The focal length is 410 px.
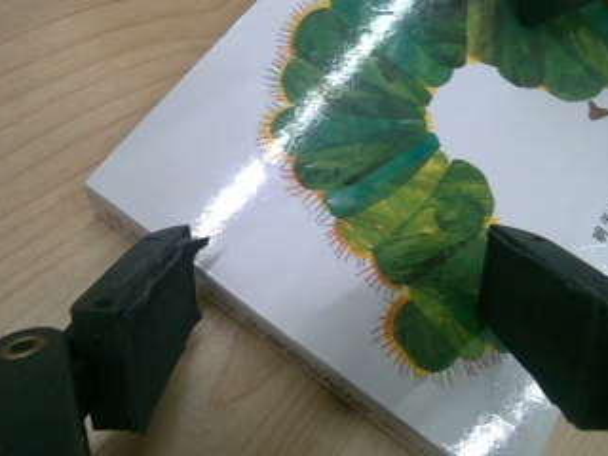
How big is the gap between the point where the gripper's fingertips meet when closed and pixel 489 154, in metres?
0.06

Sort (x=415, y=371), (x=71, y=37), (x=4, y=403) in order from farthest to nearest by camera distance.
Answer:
(x=71, y=37) > (x=415, y=371) > (x=4, y=403)

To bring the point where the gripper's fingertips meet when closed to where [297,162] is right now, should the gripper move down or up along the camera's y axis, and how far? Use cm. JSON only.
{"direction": "up", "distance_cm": 2.4}

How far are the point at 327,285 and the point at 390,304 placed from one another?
15 mm

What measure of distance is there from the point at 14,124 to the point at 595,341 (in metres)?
0.15

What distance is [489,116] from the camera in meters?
0.13

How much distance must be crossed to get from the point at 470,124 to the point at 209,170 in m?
0.08

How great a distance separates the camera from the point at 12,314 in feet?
0.33

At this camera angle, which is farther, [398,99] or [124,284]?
[398,99]

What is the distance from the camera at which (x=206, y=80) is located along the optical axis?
0.11 meters

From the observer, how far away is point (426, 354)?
0.307 feet

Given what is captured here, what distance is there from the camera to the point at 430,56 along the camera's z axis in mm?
131

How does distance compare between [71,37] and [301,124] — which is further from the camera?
[71,37]

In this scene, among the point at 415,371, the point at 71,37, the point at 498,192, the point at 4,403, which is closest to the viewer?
the point at 4,403

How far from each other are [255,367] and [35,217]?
2.92 inches

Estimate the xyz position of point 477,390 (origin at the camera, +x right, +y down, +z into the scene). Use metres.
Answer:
(0.039, 0.037, 0.093)

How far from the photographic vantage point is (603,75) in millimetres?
150

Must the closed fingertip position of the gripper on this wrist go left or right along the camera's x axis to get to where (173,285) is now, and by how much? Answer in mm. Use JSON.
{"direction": "left", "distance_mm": 32}

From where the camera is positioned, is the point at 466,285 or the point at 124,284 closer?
the point at 124,284

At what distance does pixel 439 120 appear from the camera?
0.12 meters

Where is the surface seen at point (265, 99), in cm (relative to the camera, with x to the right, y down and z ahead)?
(-1.0, -3.4, 10.8)

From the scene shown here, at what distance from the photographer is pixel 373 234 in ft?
0.33

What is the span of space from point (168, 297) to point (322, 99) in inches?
2.68

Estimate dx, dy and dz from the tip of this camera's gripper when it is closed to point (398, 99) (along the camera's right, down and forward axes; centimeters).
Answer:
(2.0, -4.5, 0.6)

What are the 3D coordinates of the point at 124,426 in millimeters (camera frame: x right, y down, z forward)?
(-28, 30, 62)

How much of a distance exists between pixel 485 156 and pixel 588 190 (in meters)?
0.04

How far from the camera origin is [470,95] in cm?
12.8
